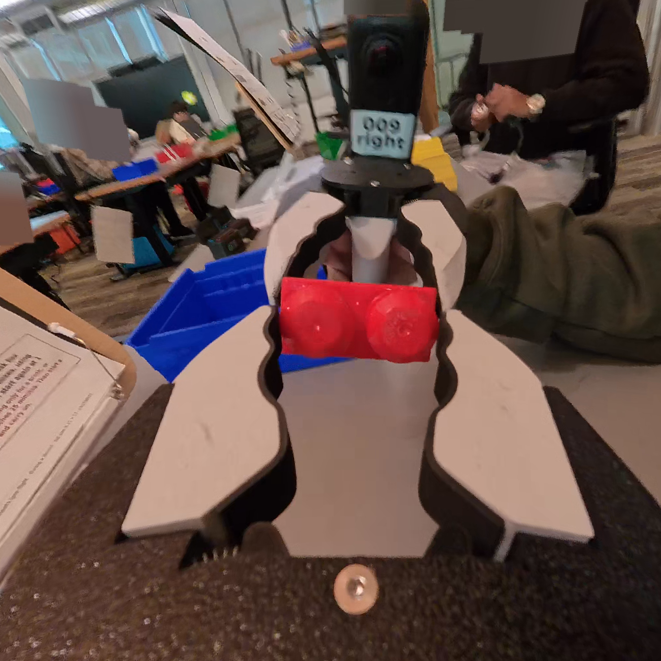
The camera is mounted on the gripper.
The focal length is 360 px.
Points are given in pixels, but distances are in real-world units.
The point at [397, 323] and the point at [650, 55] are 431.6 cm apart.
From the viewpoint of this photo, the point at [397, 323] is 12.2 cm away.
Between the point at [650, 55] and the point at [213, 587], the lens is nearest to the point at [213, 587].
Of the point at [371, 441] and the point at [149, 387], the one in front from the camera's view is the point at [371, 441].
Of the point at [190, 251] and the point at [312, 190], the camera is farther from the point at [190, 251].
